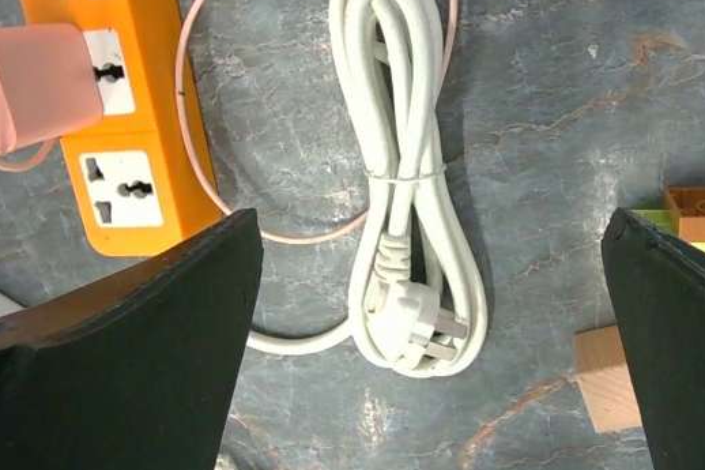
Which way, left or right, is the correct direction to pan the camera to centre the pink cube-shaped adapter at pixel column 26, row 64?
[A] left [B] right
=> A
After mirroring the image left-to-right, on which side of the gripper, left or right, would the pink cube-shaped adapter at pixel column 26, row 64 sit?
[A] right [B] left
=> A
